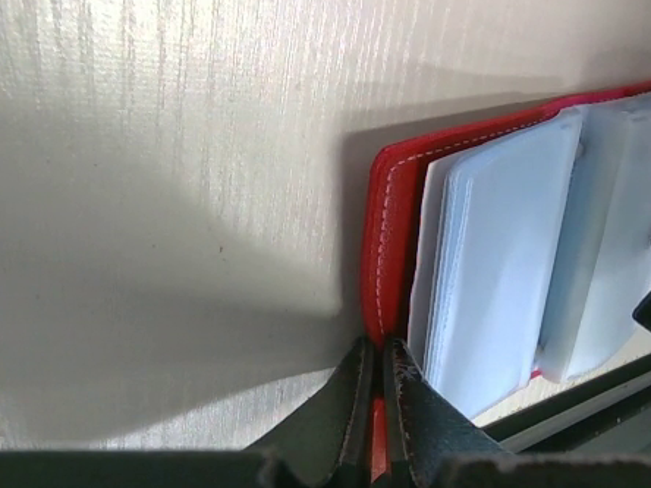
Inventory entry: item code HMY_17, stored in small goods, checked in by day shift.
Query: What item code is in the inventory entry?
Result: The item code is HMY_17.
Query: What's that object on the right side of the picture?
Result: A red card holder with clear sleeves
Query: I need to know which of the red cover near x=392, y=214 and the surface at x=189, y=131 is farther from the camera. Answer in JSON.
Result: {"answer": "red cover near x=392, y=214"}
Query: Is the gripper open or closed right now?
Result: Closed on an edge
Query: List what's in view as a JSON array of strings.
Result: ["red card holder with clear plastic sleeves", "dark gripper fingers", "light-coloured surface"]
